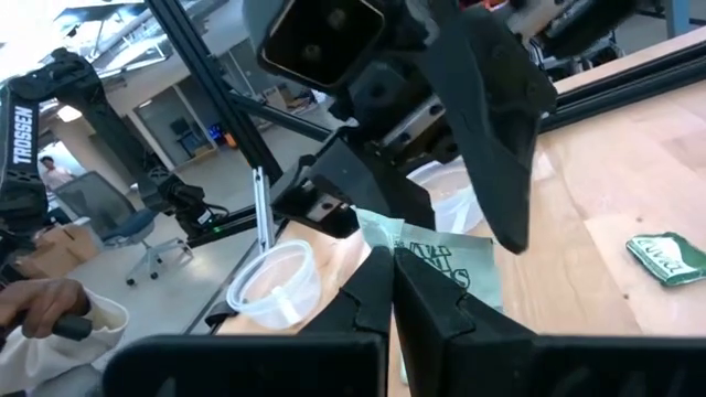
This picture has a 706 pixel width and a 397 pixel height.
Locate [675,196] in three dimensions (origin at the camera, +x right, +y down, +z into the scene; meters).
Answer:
(0.262, -0.003, 0.289)

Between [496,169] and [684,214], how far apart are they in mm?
255

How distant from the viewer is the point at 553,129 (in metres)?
0.477

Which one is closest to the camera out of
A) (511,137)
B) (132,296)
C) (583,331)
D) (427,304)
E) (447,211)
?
(427,304)

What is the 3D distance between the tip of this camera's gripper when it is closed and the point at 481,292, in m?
0.037

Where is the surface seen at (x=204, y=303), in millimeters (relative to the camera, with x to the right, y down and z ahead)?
(-1043, 716, 2454)

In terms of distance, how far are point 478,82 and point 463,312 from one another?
92mm

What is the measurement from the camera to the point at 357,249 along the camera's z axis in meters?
0.450

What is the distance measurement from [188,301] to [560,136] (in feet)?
8.958

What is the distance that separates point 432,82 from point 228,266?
2.912 metres

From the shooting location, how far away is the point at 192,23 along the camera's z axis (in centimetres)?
53.3

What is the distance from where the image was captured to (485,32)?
0.131 m

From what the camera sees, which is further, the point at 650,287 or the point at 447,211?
the point at 447,211

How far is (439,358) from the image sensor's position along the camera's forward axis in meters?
0.063

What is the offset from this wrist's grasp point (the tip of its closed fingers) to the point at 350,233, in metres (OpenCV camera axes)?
(-0.014, 0.003, 0.126)

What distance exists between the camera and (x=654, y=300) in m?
0.228

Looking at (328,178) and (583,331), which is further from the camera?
(583,331)

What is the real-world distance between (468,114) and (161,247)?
407.0cm

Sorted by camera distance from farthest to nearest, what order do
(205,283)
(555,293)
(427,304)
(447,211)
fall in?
(205,283), (447,211), (555,293), (427,304)

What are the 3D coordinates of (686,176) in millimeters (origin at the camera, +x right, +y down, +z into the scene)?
(283, -20, 301)

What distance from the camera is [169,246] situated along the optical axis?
3652 millimetres

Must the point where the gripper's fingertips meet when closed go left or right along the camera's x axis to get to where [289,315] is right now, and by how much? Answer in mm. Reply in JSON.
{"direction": "left", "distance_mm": 79}

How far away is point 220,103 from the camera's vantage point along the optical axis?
56.8 centimetres

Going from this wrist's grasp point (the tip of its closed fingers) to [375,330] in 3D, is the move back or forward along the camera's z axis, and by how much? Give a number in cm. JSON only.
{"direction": "back", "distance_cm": 5.0}

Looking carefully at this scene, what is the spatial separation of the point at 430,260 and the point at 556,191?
0.309 meters

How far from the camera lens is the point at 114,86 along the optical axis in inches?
182.19

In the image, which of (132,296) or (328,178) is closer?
(328,178)
